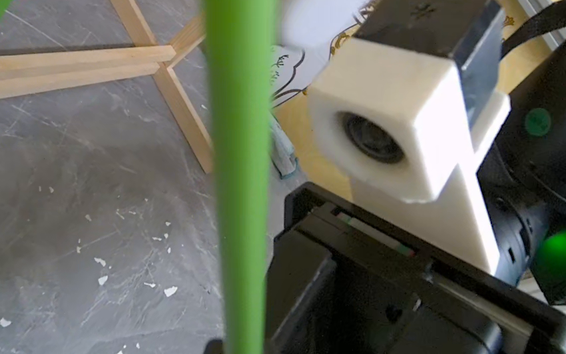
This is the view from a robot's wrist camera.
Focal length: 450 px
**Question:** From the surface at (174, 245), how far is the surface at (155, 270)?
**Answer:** 3.7 centimetres

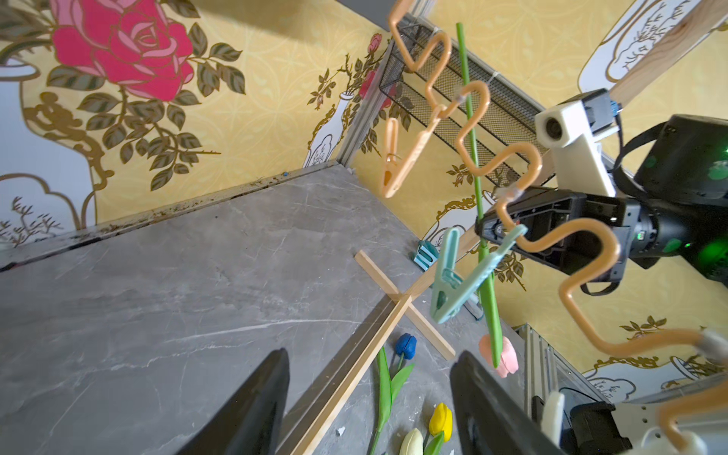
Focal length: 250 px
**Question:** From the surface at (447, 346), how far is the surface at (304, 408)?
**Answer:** 29.6 centimetres

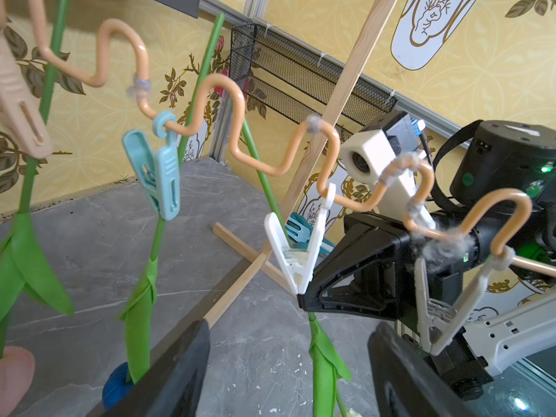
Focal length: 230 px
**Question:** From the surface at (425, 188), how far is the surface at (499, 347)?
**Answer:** 28.9 centimetres

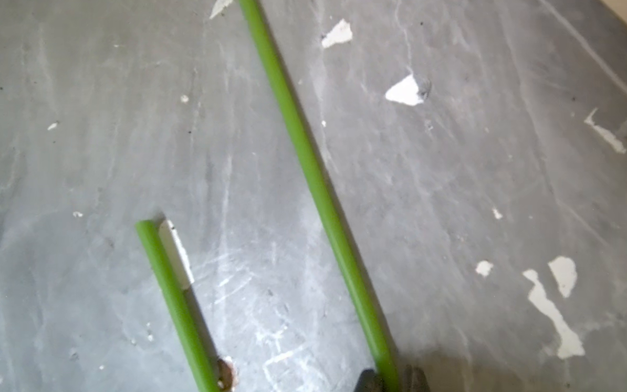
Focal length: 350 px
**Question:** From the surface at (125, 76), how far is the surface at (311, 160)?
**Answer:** 7.4 centimetres

